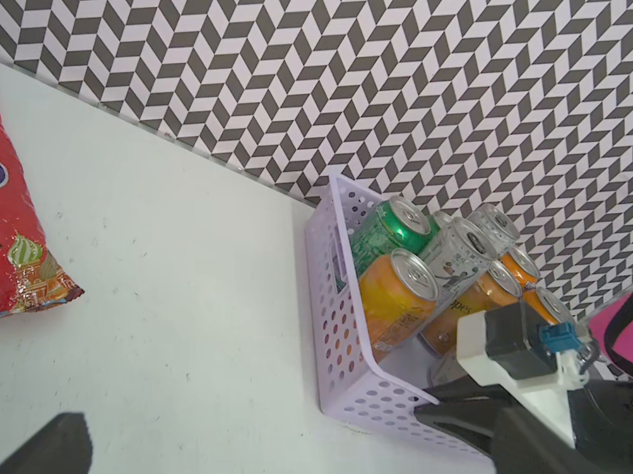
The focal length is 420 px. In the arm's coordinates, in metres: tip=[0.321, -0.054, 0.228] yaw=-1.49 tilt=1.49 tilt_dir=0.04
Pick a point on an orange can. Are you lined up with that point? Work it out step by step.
Orange can: at (401, 289)
Spot straight below the gripper: below the picture
Gap right in the picture ~ 0.191 m
Gap up in the picture ~ 0.221 m
Picture right, in the arm's axes = (cos(yaw), sin(yaw)) = (cos(-1.49), sin(-1.49)) = (0.081, -0.997)
Picture up, in the arm's axes = (-sin(yaw), cos(yaw)) = (0.997, 0.081)
Move = gap right * picture right + gap up * picture up = 0.191 * (0.081, -0.997) + 0.221 * (0.997, 0.081) = (0.236, -0.173) m
Target = tip + move = (0.321, -0.054) + (0.236, -0.173) = (0.557, -0.227) m
Length of the move = sqrt(0.236**2 + (-0.173)**2) = 0.293 m
Lined up (within 0.02 m)? 0.293 >= 0.02, so no
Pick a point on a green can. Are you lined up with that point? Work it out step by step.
Green can: at (396, 225)
Spot straight below the gripper: below the picture
Gap right in the picture ~ 0.212 m
Gap up in the picture ~ 0.315 m
Picture right, in the arm's axes = (cos(yaw), sin(yaw)) = (cos(-1.49), sin(-1.49)) = (0.081, -0.997)
Picture up, in the arm's axes = (-sin(yaw), cos(yaw)) = (0.997, 0.081)
Move = gap right * picture right + gap up * picture up = 0.212 * (0.081, -0.997) + 0.315 * (0.997, 0.081) = (0.331, -0.186) m
Target = tip + move = (0.321, -0.054) + (0.331, -0.186) = (0.652, -0.240) m
Length of the move = sqrt(0.331**2 + (-0.186)**2) = 0.380 m
Lined up (within 0.02 m)? 0.380 >= 0.02, so no
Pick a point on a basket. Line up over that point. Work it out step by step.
Basket: at (371, 394)
Spot straight below the gripper: below the picture
Gap right in the picture ~ 0.181 m
Gap up in the picture ~ 0.152 m
Picture right, in the arm's axes = (cos(yaw), sin(yaw)) = (cos(-1.49), sin(-1.49)) = (0.081, -0.997)
Picture up, in the arm's axes = (-sin(yaw), cos(yaw)) = (0.997, 0.081)
Move = gap right * picture right + gap up * picture up = 0.181 * (0.081, -0.997) + 0.152 * (0.997, 0.081) = (0.166, -0.168) m
Target = tip + move = (0.321, -0.054) + (0.166, -0.168) = (0.487, -0.222) m
Length of the move = sqrt(0.166**2 + (-0.168)**2) = 0.236 m
Lined up already (within 0.02 m)? 0.236 >= 0.02, so no
